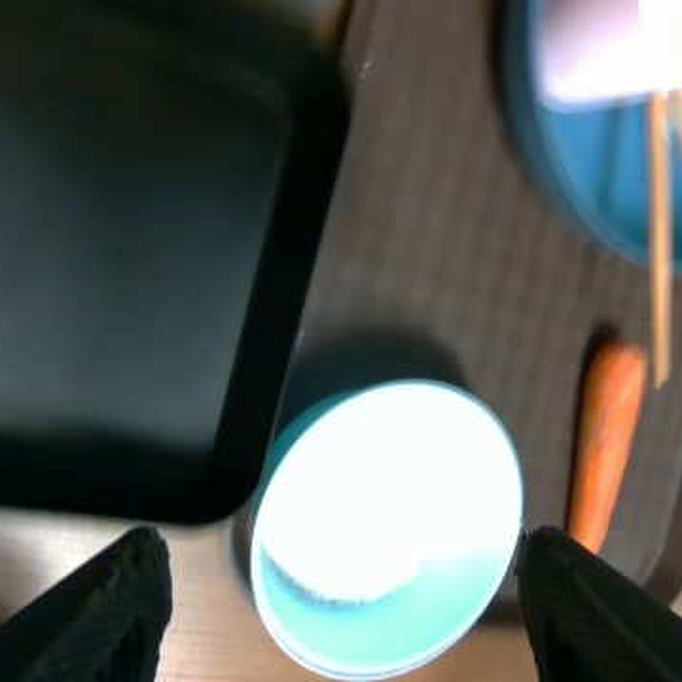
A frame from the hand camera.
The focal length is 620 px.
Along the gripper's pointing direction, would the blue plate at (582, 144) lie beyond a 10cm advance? yes
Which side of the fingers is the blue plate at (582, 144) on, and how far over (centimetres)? 12.5 right
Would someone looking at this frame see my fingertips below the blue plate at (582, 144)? yes
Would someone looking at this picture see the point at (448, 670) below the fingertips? yes
